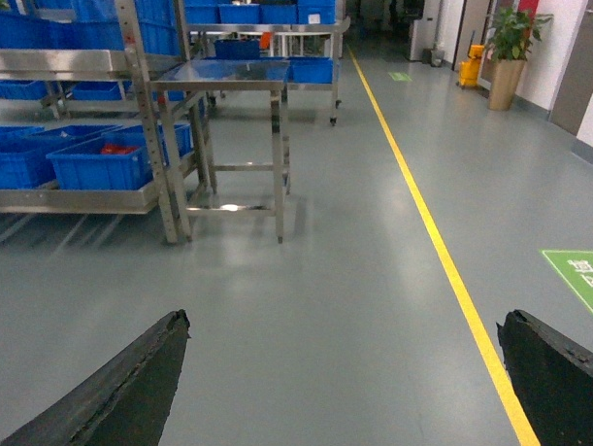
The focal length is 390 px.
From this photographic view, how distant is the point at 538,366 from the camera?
0.08 metres

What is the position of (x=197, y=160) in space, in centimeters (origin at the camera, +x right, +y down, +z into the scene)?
(-59.4, -37.3, 236.9)

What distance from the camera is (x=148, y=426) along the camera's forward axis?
0.08 metres

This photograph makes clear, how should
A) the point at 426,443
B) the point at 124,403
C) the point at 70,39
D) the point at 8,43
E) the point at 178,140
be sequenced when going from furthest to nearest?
the point at 178,140
the point at 70,39
the point at 8,43
the point at 426,443
the point at 124,403

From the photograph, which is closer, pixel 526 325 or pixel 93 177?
pixel 526 325

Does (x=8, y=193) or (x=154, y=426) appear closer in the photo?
(x=154, y=426)

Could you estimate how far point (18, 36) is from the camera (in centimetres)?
165.3

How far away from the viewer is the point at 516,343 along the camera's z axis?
0.09 meters

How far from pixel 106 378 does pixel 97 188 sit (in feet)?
5.93

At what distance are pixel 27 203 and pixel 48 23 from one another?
32.66 inches

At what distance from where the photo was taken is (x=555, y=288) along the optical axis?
163.7 cm

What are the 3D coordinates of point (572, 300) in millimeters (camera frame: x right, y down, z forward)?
(1135, 320, 1568)

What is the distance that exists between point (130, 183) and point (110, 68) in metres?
0.46

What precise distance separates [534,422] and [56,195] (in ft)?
6.31

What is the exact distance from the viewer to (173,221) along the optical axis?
6.156 feet

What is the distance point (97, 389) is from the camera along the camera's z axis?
0.07 metres

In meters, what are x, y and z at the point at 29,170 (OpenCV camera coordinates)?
(-1.151, -0.226, 1.711)

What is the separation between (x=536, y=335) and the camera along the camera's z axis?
0.09 m

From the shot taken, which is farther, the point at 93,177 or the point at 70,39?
the point at 70,39

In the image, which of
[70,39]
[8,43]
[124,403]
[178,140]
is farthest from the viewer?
[178,140]

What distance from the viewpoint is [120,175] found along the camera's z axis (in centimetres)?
165.1

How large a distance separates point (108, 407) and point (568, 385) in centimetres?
8.7

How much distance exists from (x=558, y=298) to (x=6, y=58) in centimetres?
229.2
